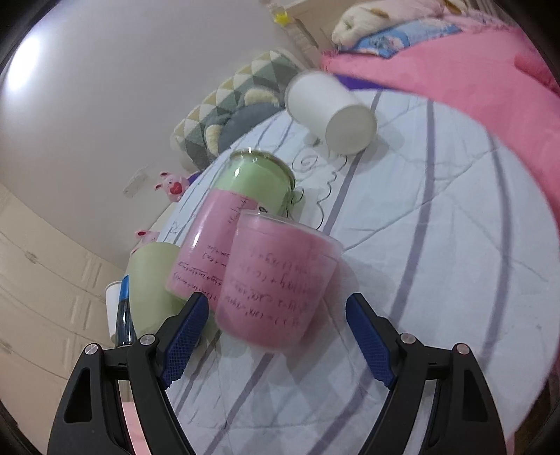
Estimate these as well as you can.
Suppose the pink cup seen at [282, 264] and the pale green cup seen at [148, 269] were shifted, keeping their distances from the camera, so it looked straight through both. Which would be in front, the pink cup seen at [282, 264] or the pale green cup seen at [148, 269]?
The pink cup

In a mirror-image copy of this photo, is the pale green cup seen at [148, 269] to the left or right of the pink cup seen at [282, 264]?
Right

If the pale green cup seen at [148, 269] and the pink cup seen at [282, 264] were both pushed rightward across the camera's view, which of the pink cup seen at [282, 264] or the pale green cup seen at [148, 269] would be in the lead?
The pink cup

